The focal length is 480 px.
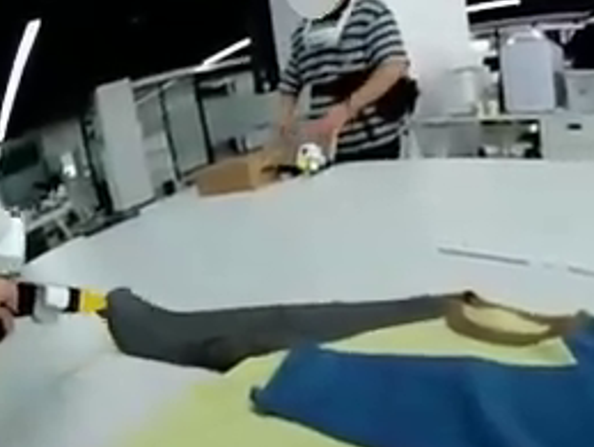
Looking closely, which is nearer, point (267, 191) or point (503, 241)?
point (503, 241)

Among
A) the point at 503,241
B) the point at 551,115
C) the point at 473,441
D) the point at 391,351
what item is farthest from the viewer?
the point at 551,115

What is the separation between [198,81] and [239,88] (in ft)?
2.012

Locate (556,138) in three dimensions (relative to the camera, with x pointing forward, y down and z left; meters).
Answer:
(2.223, -0.486, -1.279)

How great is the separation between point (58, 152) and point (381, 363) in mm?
6206

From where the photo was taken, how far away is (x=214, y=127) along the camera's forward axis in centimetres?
633.6

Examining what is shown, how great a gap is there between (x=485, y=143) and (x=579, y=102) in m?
0.978

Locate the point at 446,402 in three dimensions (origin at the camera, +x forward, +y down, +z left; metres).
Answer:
(0.302, 0.121, -0.099)

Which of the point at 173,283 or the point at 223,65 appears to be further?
the point at 223,65

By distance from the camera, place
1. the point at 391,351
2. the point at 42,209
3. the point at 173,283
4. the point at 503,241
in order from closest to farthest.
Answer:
the point at 391,351 < the point at 503,241 < the point at 173,283 < the point at 42,209

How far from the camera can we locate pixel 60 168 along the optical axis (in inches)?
222.06

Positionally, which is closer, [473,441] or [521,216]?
[473,441]

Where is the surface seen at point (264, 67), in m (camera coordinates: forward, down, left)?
(3.911, -1.287, 0.324)

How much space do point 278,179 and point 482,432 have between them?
50.83 inches

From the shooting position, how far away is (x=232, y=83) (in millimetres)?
6172

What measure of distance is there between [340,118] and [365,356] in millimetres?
1268

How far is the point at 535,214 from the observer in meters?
0.671

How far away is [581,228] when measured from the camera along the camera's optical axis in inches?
22.81

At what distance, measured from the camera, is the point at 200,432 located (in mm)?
356

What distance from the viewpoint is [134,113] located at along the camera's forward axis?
585.7 cm

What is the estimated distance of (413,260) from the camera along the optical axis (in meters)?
0.598

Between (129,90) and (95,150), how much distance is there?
32.65 inches

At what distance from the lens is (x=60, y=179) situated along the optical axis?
18.492 ft
